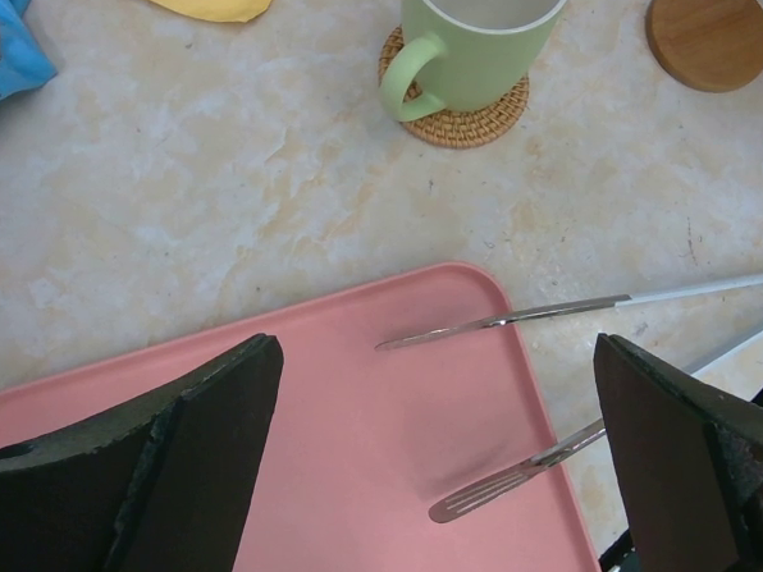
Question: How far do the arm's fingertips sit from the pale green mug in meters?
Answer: I'd put it at 0.259 metres.

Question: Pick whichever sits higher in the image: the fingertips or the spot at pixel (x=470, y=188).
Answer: In the image, the spot at pixel (x=470, y=188) appears higher than the fingertips.

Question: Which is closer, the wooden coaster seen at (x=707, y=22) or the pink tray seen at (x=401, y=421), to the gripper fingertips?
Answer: Looks like the pink tray.

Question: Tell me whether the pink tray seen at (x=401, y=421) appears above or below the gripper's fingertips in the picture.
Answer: The pink tray seen at (x=401, y=421) appears below the gripper's fingertips in the picture.

